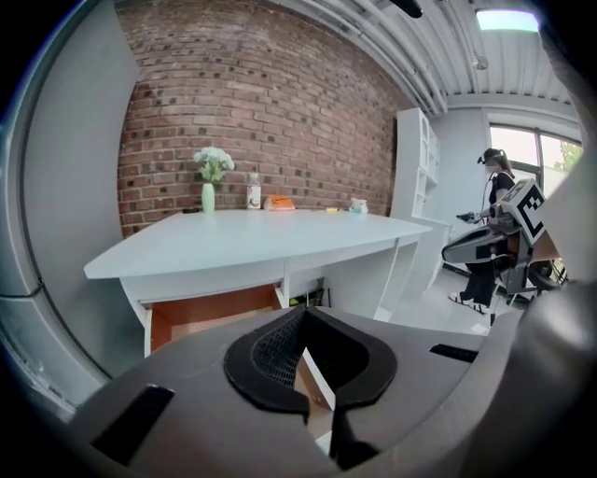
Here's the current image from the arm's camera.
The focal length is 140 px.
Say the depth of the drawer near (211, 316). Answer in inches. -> 10.9in
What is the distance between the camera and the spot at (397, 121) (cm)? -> 108.1cm
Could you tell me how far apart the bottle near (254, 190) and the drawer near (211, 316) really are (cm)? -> 54.9cm
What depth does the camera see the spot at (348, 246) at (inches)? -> 10.4in
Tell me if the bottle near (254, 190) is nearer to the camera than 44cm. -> No
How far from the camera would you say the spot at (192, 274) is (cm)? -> 18.8cm
